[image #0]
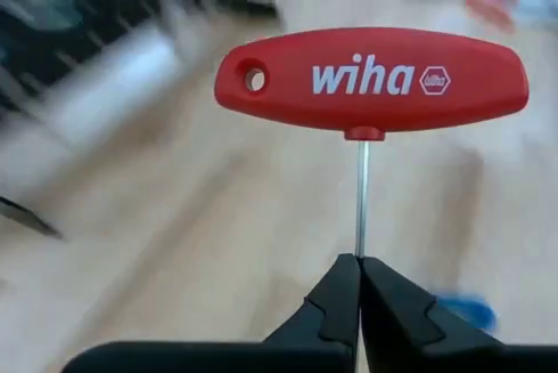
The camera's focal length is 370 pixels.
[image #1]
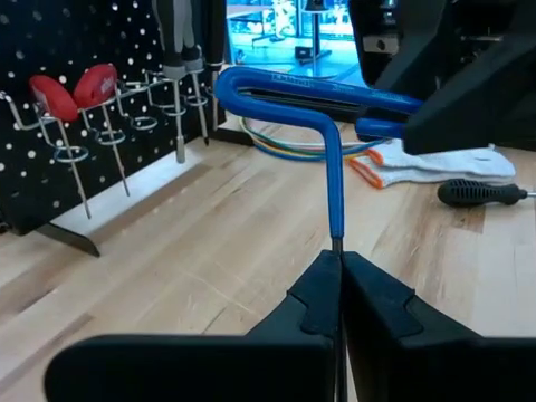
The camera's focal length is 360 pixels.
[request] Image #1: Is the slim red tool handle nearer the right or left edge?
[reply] Left
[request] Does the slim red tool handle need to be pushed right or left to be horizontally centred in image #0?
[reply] Left
